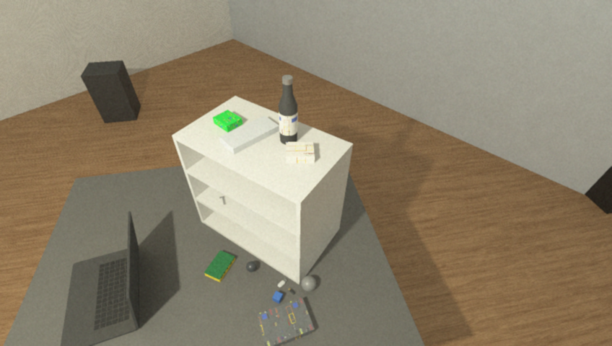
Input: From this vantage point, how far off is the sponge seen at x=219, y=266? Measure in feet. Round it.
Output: 4 feet.
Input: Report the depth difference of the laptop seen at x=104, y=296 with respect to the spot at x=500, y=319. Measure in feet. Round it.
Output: Looks like -2 feet.
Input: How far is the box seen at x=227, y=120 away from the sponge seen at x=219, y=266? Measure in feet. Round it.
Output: I'd say 2 feet.
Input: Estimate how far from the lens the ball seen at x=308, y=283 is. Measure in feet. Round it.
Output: It's 4 feet away.
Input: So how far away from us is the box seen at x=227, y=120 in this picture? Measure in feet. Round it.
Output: It's 4 feet away.
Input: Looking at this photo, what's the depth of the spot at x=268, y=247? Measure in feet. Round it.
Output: The spot at x=268, y=247 sits about 4 feet away.
